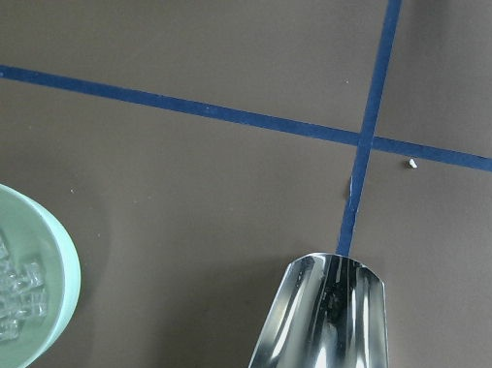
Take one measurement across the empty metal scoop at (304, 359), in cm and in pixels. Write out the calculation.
True size ≈ 9.7 cm
Endpoints: (251, 359), (387, 359)
Apparent size = 387 - 251 = 136 px
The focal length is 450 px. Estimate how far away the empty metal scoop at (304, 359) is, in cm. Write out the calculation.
Depth = focal length · true size / apparent size = 450 · 9.7 / 136 = 32.1 cm
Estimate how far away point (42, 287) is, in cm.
33.6
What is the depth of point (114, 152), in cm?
34.6
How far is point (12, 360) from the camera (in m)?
0.322
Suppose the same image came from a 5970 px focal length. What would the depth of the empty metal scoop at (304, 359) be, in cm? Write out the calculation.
Depth = focal length · true size / apparent size = 5970 · 9.7 / 136 = 425.8 cm
